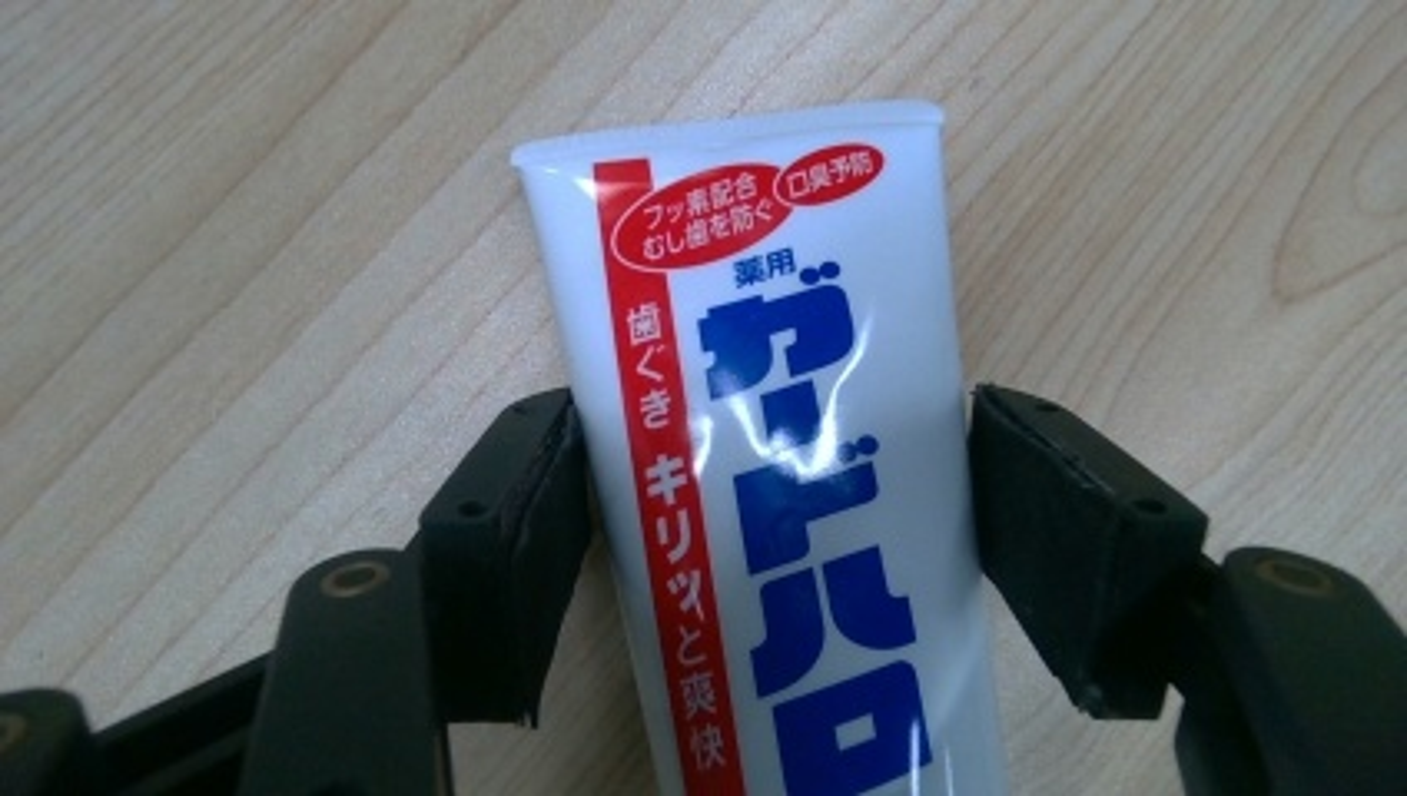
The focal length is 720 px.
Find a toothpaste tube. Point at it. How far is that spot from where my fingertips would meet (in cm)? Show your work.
Where the fingertips would meet: pixel (765, 446), depth ≈ 11.4 cm
Toothpaste tube: pixel (781, 482), depth ≈ 8.7 cm
Forward = object depth − fingertip depth = 8.7 − 11.4 = -2.7 cm
Right of the fingertips ≈ 0.0 cm
Down from the fingertips ≈ 0.3 cm
Straight-line distance = √(forward² + right² + down²) = √((-2.7)² + 0.0² + 0.3²) = 2.7 cm
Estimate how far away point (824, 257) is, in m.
0.094
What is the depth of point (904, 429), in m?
0.092
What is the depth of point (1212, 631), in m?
0.063
